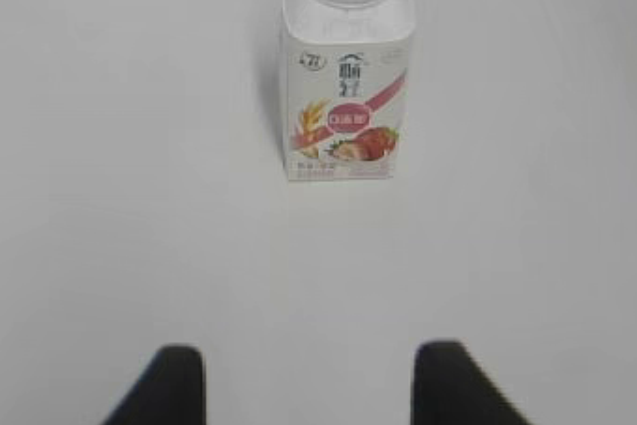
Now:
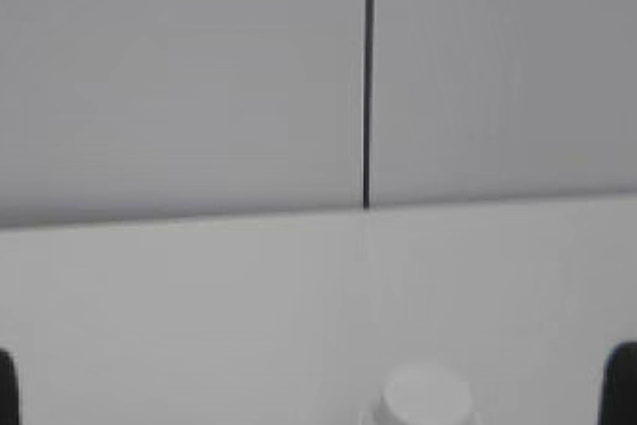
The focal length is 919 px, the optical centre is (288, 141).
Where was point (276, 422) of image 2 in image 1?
[207, 16]
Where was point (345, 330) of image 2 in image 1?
out of view
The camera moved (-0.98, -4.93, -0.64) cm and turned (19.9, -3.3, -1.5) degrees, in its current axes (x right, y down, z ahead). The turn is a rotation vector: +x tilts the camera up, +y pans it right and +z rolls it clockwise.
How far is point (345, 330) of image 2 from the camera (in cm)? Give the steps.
Same point in image 1: out of view, so can't triangulate
Depth by eye ≈ 59.7 cm
